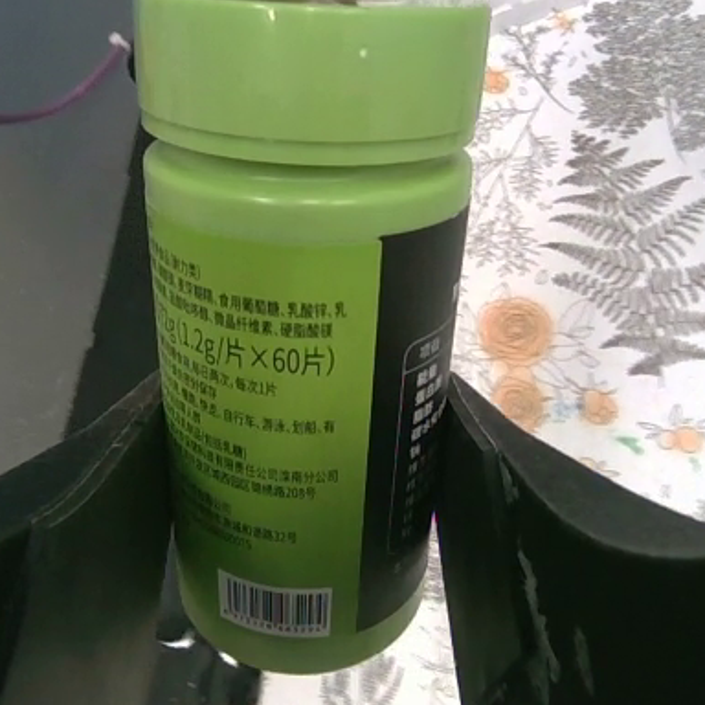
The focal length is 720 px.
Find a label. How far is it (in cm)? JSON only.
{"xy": [303, 355], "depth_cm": 9.9}
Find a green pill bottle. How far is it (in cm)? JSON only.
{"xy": [311, 111], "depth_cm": 8.5}
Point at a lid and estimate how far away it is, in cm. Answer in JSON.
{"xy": [287, 74], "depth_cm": 8.4}
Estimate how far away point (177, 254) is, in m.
0.10
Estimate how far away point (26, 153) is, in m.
0.51
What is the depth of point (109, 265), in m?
0.45
